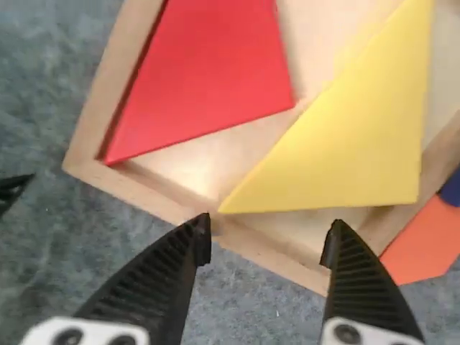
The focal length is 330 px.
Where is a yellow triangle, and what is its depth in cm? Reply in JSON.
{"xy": [352, 144], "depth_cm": 11.2}
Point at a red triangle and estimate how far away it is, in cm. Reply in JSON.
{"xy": [209, 72], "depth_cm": 10.6}
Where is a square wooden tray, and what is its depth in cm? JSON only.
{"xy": [141, 183], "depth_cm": 12.0}
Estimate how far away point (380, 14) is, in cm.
10.2
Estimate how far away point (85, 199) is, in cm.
13.2
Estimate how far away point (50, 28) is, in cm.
10.9
